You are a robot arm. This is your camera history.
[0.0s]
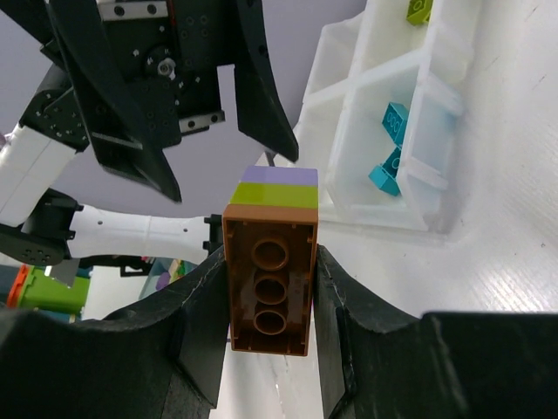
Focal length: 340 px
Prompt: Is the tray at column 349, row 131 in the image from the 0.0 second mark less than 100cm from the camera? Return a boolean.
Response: true

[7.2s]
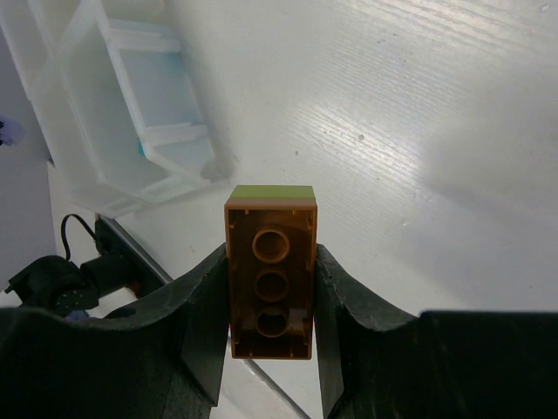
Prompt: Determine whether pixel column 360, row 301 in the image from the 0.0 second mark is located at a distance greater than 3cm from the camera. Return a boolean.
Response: true

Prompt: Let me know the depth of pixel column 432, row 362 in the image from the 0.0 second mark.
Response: ~3.2cm

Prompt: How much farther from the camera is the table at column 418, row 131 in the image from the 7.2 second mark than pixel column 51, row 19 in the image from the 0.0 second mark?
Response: 6.0cm

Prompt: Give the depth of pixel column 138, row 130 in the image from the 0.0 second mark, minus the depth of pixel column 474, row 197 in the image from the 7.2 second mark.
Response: -3.3cm

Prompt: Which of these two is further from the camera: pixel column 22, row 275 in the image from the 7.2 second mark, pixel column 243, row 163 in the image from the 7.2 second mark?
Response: pixel column 22, row 275 in the image from the 7.2 second mark

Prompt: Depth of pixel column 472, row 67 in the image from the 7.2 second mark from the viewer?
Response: ~19.9cm

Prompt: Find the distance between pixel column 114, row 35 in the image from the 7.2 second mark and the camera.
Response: ~29.3cm

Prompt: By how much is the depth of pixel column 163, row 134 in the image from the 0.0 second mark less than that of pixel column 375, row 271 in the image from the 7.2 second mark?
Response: 3.8cm

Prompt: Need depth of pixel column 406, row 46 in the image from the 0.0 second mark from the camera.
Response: ~48.4cm

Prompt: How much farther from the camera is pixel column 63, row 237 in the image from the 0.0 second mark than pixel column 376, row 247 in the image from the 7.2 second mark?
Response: 19.8cm

